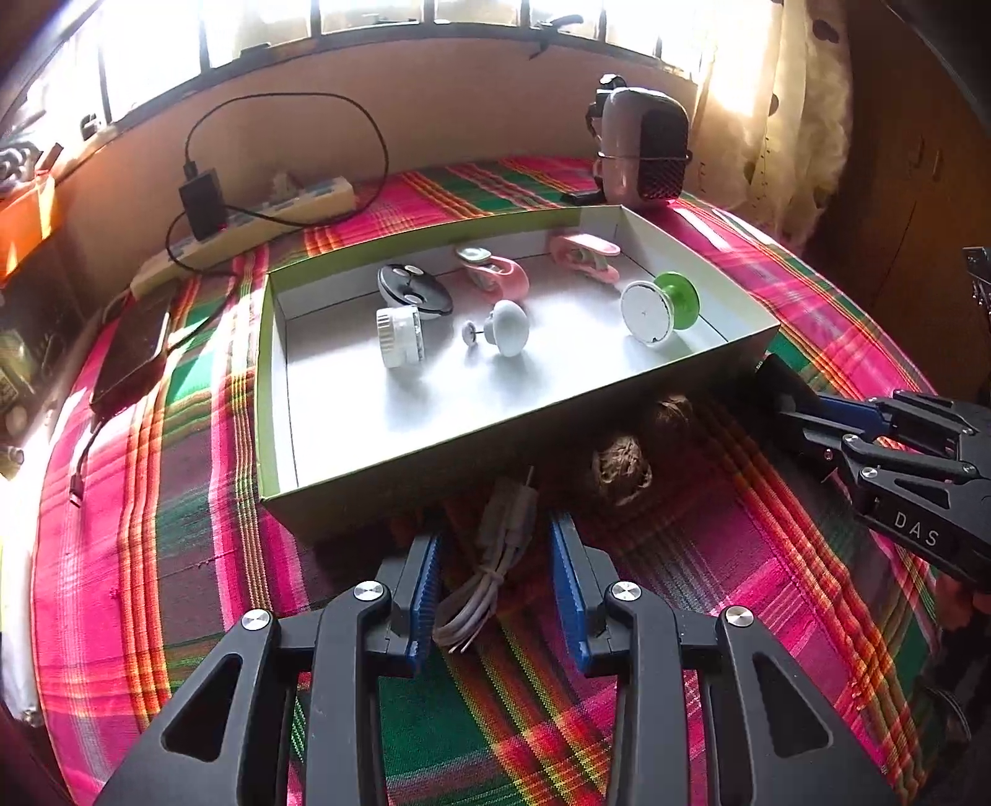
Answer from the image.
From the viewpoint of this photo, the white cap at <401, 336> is 16 cm away.
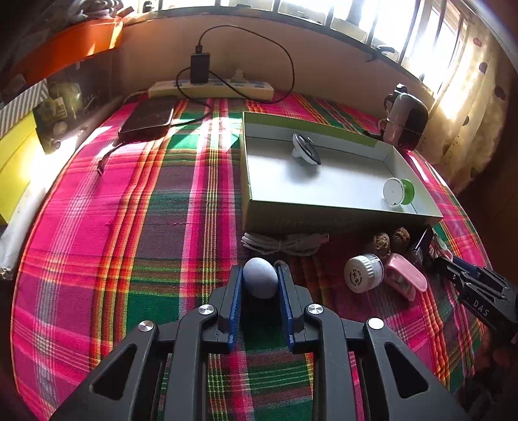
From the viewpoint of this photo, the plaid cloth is 13 cm away.
